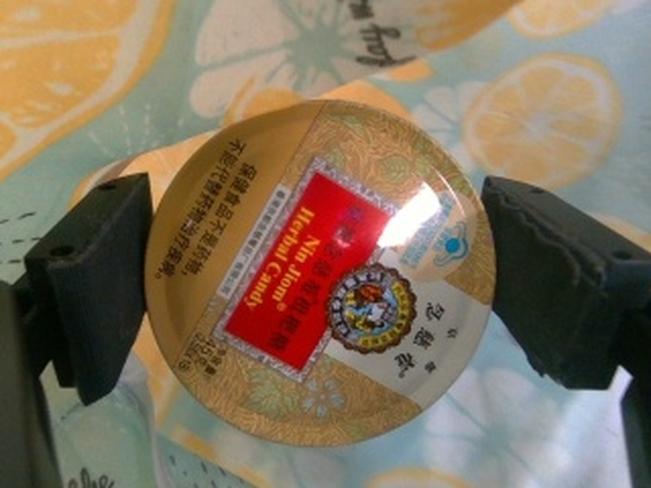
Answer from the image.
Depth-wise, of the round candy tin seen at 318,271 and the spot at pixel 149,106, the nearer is the round candy tin seen at 318,271.
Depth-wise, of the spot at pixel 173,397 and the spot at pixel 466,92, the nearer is the spot at pixel 173,397.
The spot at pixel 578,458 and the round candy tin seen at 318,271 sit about 0.104 metres from each other.
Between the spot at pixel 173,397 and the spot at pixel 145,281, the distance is 0.051 metres.
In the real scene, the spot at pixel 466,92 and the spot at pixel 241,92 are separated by 0.090 metres, point to point.
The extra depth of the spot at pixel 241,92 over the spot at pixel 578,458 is 0.030 metres.
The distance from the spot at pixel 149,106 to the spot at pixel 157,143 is 0.015 metres.
